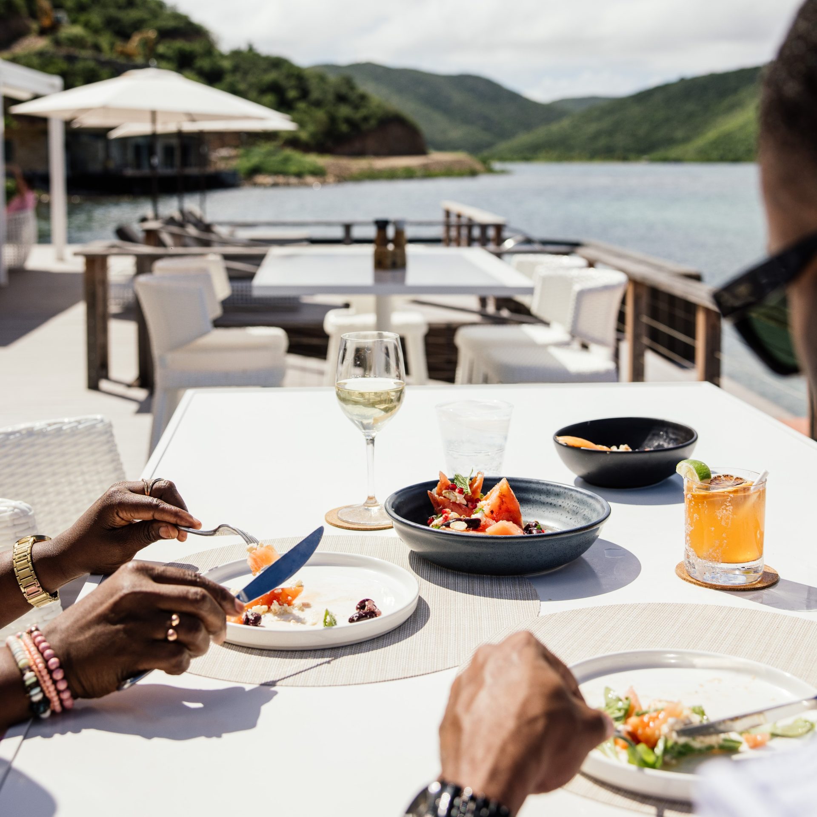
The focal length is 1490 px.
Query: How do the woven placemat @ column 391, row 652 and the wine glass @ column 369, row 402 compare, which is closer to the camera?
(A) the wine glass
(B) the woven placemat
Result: B
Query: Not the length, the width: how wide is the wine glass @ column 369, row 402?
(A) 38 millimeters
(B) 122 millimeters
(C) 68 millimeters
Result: C
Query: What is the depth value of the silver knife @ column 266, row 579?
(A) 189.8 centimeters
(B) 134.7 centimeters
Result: B
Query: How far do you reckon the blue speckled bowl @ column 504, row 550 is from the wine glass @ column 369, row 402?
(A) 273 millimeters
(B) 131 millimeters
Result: A
